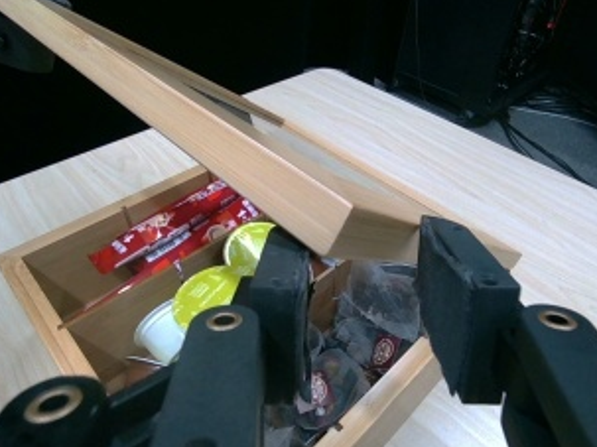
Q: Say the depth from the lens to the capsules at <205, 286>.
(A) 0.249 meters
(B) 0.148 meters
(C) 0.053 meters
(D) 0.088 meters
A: A
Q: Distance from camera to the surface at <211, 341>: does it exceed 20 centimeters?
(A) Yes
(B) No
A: B
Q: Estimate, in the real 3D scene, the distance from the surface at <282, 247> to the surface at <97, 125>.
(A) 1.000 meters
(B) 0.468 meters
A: A
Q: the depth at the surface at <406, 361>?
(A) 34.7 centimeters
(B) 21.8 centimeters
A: B
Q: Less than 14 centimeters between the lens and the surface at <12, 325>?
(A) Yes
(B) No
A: B
